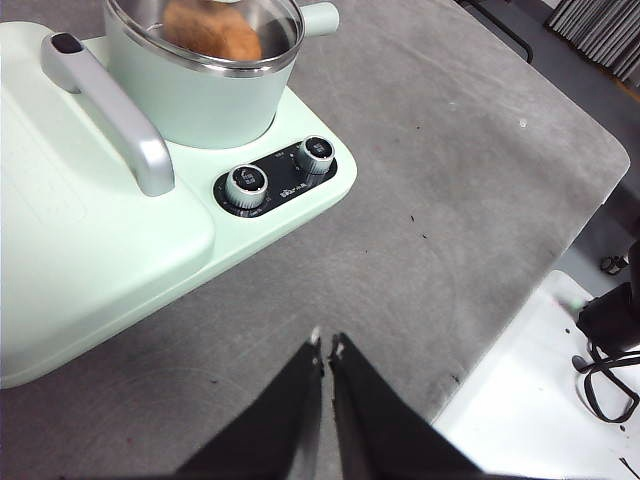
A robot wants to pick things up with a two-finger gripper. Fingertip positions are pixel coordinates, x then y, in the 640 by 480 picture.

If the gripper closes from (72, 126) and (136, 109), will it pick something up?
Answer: Yes

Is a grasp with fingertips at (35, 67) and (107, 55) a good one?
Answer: No

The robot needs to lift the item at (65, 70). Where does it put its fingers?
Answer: [[93, 168], [144, 105]]

